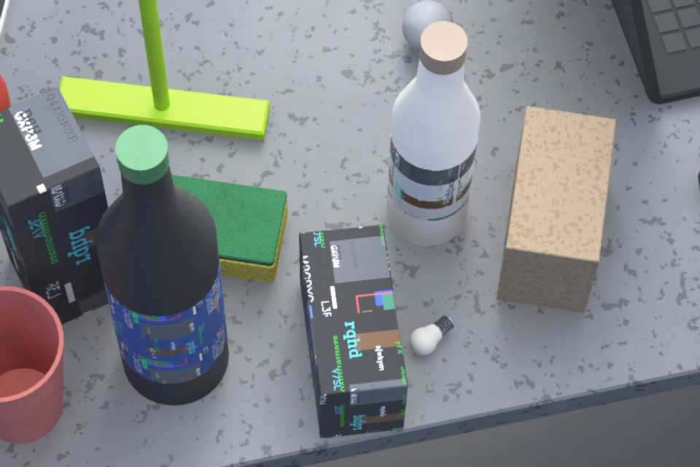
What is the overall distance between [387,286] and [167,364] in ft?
0.520

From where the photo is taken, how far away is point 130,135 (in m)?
1.133

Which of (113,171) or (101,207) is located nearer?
(101,207)

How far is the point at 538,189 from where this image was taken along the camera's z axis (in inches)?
53.81

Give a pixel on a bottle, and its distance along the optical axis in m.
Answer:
(162, 277), 1.207 m

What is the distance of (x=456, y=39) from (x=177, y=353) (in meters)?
0.278

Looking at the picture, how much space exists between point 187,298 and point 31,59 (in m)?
0.355

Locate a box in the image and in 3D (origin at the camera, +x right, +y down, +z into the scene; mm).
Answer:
(557, 209), at (144, -16, 1360)

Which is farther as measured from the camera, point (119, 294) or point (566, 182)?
point (566, 182)

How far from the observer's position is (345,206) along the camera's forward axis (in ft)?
4.771

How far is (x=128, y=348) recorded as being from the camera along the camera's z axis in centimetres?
131.5

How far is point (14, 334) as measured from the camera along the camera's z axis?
4.424ft

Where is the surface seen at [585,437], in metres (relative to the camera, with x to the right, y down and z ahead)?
(0.272, 0.236, 2.265)

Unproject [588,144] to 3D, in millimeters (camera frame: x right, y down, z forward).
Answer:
(169, -63, 1384)

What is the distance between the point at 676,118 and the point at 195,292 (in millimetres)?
449

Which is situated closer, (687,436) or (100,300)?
(100,300)

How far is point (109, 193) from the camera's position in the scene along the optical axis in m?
1.457

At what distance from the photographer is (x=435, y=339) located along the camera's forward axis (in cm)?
139.0

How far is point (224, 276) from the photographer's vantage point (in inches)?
56.16
